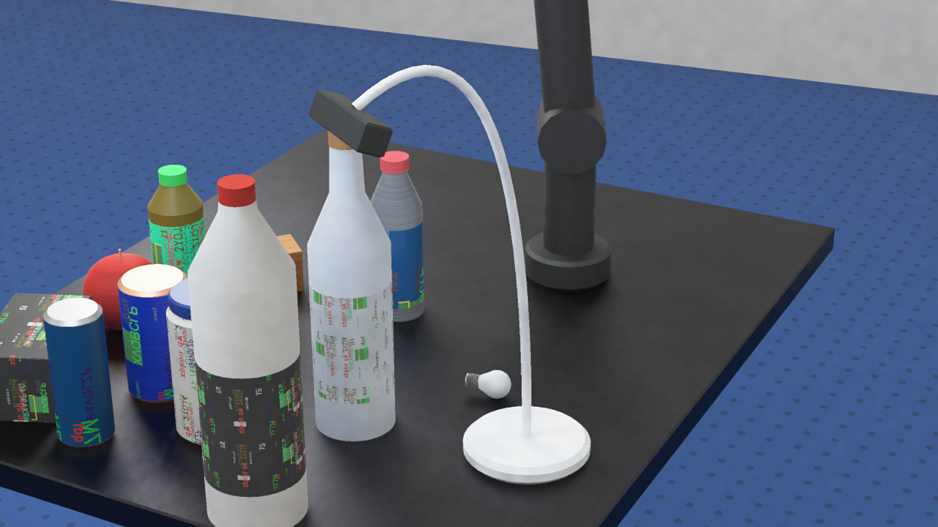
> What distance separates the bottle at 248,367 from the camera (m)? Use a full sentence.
The estimated depth of the bottle at 248,367 from the camera is 1.41 meters.
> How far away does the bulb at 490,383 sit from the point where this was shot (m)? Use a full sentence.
As far as I can tell, the bulb at 490,383 is 1.68 meters from the camera.
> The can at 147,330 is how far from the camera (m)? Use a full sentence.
The photo places the can at 147,330 at a depth of 1.65 meters.
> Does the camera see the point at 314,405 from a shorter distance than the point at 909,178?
yes
